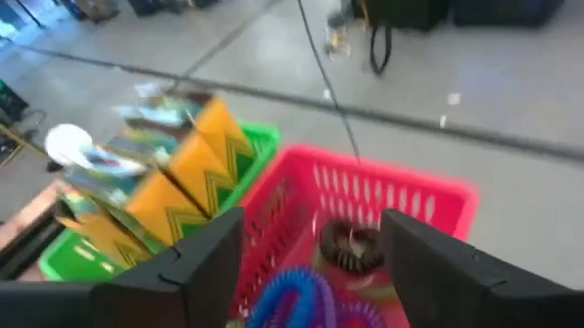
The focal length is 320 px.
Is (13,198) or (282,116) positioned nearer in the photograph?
(282,116)

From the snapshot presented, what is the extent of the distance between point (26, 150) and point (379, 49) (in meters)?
3.206

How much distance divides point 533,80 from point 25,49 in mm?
6794

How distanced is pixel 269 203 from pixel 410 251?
12.0 centimetres

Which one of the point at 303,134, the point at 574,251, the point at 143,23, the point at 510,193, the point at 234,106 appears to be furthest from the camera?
the point at 143,23

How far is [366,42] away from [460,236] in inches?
91.17

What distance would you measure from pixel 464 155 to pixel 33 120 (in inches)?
157.99

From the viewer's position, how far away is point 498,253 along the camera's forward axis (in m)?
1.055

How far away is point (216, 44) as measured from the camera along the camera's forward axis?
10.112 feet

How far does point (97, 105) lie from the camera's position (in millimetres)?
3035

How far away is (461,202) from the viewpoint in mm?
144

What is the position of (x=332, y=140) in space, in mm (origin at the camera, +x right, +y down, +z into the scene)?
(213, -123, 1670)

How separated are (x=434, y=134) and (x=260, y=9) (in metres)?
2.610

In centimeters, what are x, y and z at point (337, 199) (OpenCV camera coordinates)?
(2.9, 2.3, 20.5)

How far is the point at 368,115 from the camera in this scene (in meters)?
1.703

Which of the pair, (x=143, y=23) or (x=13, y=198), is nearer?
(x=13, y=198)

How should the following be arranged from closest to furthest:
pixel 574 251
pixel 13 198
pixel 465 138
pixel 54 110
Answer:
pixel 574 251
pixel 465 138
pixel 13 198
pixel 54 110

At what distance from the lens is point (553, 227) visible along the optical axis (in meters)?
1.049

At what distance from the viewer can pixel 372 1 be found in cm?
208.5

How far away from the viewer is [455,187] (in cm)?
14.5

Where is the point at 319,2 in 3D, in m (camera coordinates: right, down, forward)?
(0.260, -1.506, 2.957)

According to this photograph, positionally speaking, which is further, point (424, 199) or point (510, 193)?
point (510, 193)

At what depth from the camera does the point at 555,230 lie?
1043 millimetres
